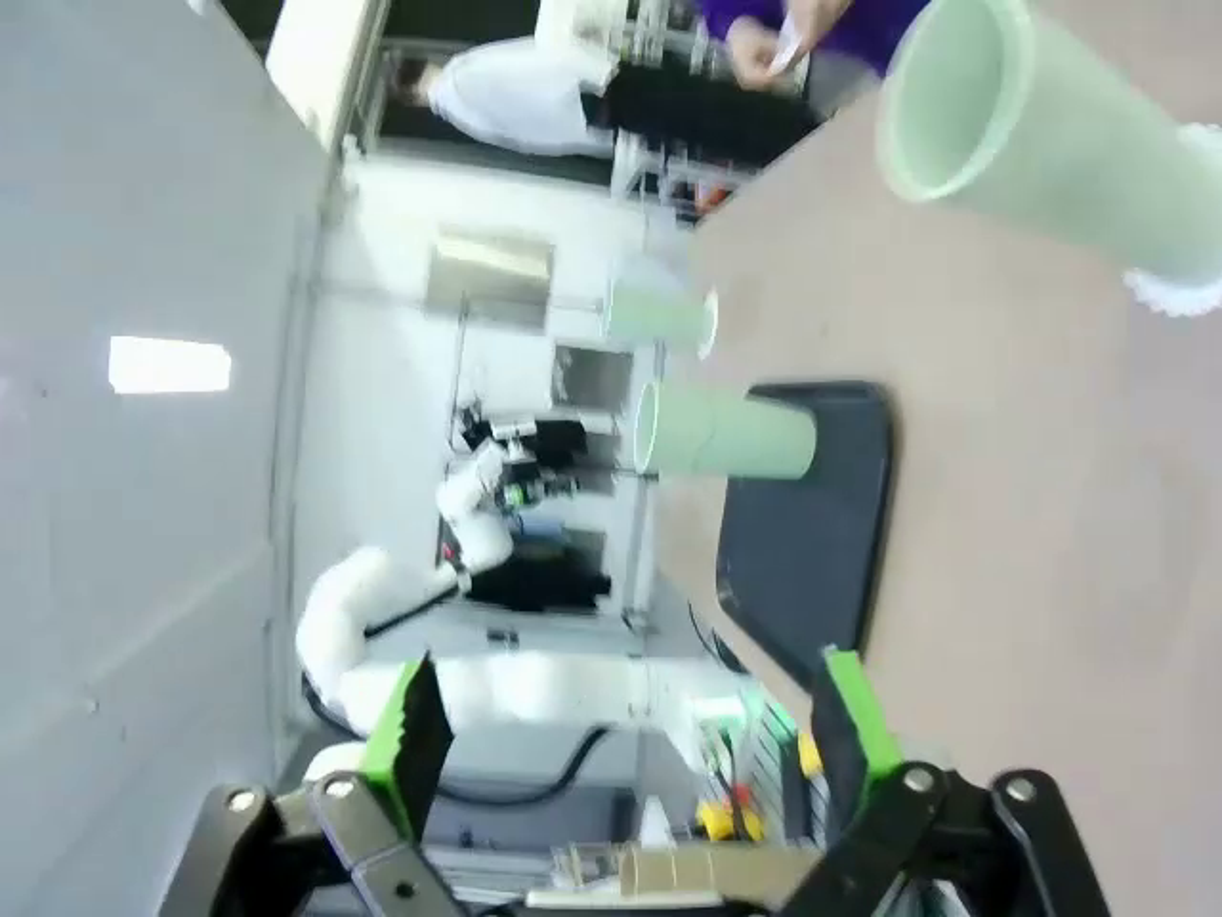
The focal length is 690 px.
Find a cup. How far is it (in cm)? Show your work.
Location: (690, 430)
Opposite edges: (635, 426), (816, 434)
Size in pixels = sqrt((816 - 635)^2 + (434 - 426)^2) = 181 px
Physical size ≈ 17.1 cm
Distance from the camera = focal length * physical size / size in pixels = 690 * 17.1 / 181 = 65.2 cm
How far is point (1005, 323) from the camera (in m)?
0.37
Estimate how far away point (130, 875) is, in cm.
204.8
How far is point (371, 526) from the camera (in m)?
4.25
